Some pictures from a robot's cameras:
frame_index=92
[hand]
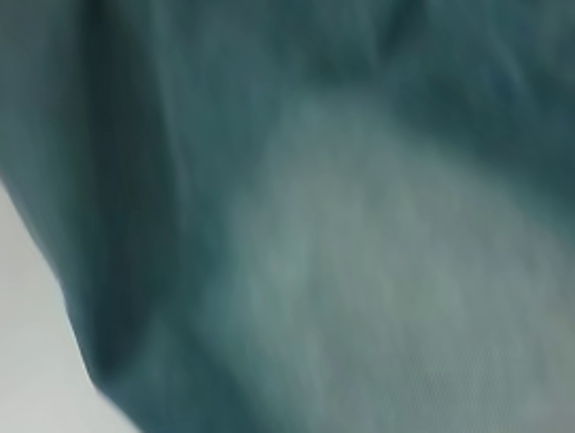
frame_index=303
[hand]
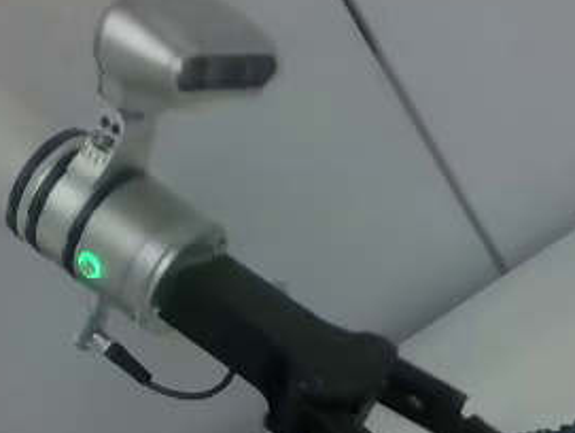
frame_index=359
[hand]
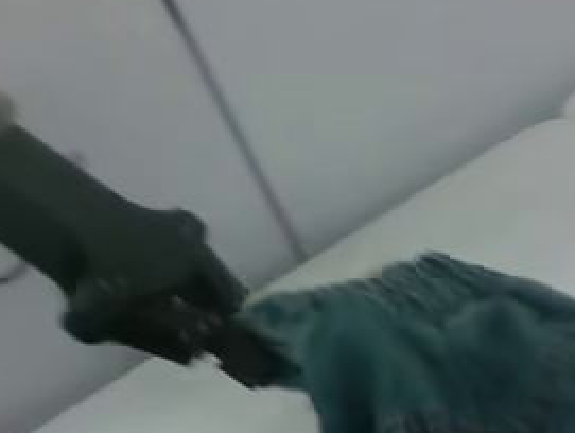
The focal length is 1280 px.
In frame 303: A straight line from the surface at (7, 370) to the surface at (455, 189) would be thirty-three centimetres long.
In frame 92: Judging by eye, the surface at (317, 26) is forty-one centimetres from the camera.
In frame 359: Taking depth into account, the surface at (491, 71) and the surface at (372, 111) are ten centimetres apart.
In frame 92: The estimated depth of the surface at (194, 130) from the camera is forty-two centimetres.
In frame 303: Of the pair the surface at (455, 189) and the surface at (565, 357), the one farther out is the surface at (455, 189).
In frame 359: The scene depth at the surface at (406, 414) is fifty-one centimetres.
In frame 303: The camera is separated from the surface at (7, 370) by eighty-six centimetres.
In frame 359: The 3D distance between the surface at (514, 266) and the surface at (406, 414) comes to twenty-four centimetres.
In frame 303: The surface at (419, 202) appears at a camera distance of ninety centimetres.
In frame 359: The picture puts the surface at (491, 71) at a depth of ninety-three centimetres.
